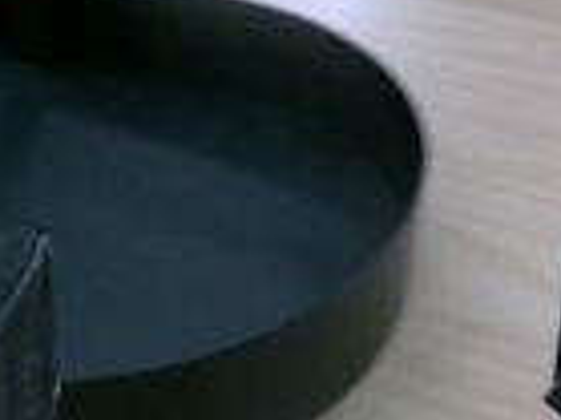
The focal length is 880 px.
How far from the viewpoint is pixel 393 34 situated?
0.32 m

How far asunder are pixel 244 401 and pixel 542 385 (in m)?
0.07

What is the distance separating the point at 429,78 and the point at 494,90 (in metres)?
0.02

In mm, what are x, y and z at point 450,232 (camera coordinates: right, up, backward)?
(42, -6, -221)

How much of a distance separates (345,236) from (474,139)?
0.07 m

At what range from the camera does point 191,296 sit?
0.627 ft

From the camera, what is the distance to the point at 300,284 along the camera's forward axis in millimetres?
195

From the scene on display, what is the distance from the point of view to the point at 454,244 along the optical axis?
0.22 metres

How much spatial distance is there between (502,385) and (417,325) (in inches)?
0.90

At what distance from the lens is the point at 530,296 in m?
0.20

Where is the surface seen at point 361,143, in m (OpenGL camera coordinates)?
(0.021, 0.017, -0.234)

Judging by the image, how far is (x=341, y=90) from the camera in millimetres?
237

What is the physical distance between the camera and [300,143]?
0.24 metres

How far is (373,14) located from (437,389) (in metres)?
0.19

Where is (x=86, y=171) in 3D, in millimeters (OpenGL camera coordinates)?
(-52, 10, -231)

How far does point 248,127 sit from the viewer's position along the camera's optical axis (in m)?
0.25

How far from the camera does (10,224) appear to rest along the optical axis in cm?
21.1

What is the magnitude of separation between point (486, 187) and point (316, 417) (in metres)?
0.10
